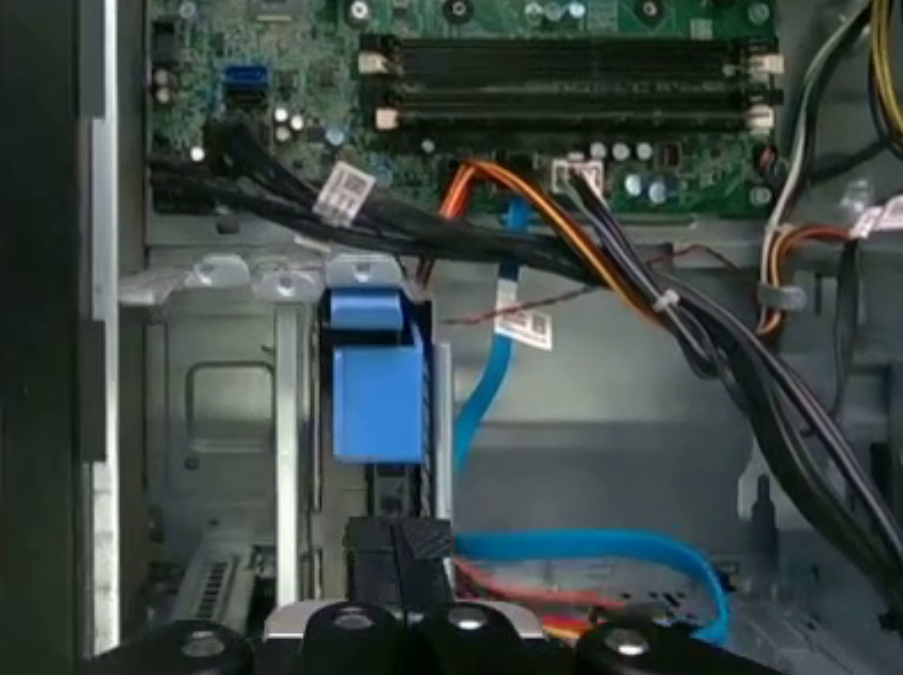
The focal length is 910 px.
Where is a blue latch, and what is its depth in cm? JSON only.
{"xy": [377, 375], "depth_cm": 21.3}
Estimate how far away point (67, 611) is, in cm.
19.5
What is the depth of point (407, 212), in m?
0.286
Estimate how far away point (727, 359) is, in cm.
29.3
